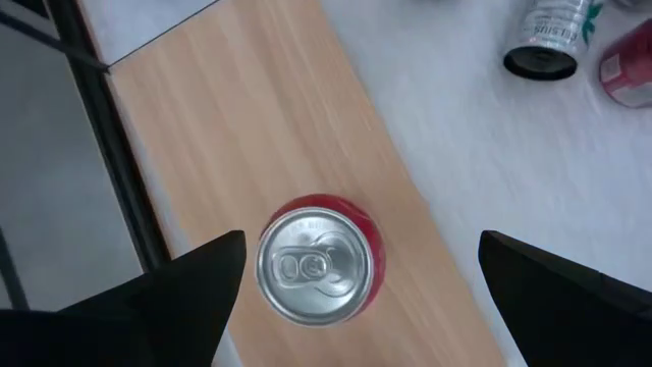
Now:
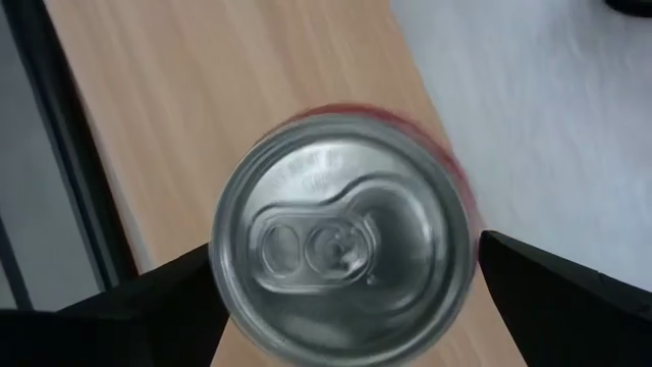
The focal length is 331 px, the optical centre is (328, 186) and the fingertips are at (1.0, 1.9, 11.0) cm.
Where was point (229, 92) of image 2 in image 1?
[251, 140]
